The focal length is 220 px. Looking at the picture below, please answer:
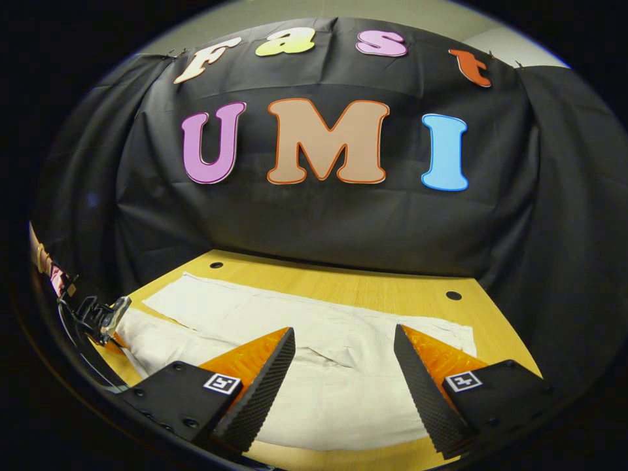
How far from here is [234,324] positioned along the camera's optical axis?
0.403 meters

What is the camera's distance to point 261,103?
486 millimetres

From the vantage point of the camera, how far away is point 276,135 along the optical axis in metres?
0.518

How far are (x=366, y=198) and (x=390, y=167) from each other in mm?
122

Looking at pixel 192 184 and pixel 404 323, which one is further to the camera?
pixel 192 184

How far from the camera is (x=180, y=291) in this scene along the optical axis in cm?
49.2

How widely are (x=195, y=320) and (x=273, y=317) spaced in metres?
0.193

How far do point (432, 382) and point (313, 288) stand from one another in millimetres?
527

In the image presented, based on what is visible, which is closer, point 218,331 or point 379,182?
point 218,331

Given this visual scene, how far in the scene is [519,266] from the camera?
52.3 cm

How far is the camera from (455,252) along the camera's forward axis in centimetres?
57.9

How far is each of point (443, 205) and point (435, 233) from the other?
10.3cm

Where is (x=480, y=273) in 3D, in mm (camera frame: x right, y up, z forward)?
(632, -166, 601)

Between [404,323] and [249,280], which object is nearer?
[404,323]

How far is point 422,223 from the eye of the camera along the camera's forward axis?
553 millimetres

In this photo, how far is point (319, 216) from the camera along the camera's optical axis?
59.6 centimetres

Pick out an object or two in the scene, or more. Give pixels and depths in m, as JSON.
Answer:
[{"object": "trousers", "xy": [330, 386], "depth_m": 0.254}, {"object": "black cloth wall", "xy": [330, 222], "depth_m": 0.599}]

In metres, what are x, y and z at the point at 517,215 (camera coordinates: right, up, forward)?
(0.725, 0.092, 0.478)
